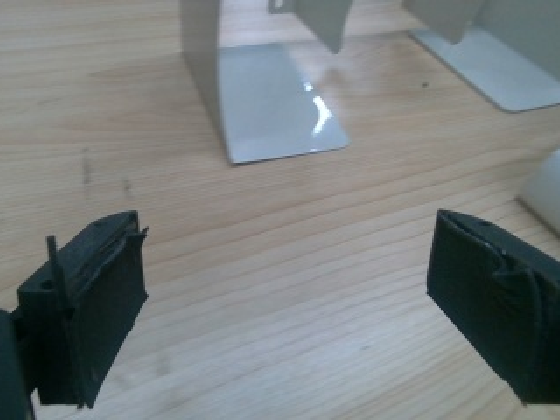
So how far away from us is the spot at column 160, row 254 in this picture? 0.18 m
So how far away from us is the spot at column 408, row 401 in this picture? 0.16 m
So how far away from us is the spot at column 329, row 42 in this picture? 0.29 m
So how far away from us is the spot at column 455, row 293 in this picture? 0.09 m
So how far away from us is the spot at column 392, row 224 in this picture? 0.22 m
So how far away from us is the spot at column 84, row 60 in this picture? 0.27 m
